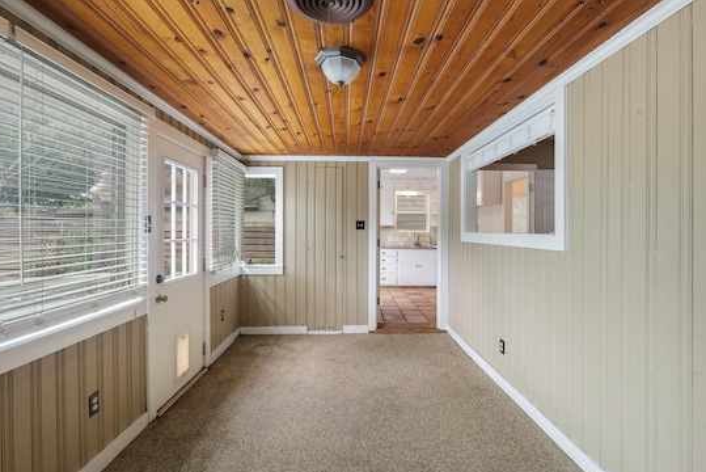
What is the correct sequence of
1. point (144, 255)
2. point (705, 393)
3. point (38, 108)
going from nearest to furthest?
point (705, 393)
point (38, 108)
point (144, 255)

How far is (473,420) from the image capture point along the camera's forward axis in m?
2.21

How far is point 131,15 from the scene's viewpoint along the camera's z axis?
1369 millimetres

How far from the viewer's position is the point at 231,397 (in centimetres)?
248

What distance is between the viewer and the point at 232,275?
370cm

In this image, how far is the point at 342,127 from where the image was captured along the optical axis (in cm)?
289

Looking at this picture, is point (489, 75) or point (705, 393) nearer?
point (705, 393)

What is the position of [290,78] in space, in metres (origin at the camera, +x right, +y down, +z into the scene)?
(-0.39, -0.97, 1.91)

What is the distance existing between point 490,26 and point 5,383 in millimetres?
2552

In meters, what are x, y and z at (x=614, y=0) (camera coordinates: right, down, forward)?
(1.08, -0.97, 1.26)

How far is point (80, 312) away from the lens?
1.61 meters

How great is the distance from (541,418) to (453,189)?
8.37 ft

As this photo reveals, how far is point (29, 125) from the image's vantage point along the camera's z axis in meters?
1.33

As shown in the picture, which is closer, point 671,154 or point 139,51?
point 671,154

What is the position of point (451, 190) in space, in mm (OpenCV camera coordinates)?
(1264, -579, 3964)

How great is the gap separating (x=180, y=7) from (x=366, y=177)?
2.88 meters

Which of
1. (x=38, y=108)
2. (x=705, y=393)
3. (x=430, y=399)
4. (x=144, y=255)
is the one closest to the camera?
(x=705, y=393)

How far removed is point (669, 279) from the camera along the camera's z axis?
50.9 inches

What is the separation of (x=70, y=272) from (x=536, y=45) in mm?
2607

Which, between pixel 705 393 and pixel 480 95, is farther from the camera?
pixel 480 95

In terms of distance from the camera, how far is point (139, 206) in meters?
2.05

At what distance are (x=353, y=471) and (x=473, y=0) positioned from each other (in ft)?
7.79

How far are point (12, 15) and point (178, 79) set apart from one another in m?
0.73
